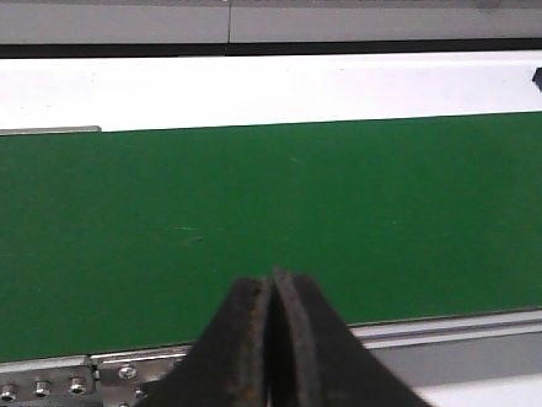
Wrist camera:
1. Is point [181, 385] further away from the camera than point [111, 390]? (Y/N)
N
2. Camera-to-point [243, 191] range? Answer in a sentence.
In this image, the depth of point [243, 191] is roughly 349 millimetres.
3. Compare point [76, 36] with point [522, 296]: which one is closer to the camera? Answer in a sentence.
Weighing point [76, 36] against point [522, 296] for camera distance, the nearer is point [522, 296].
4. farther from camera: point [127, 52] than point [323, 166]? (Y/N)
Y
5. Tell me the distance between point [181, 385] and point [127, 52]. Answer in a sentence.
The vector from point [181, 385] to point [127, 52] has a length of 510 millimetres.
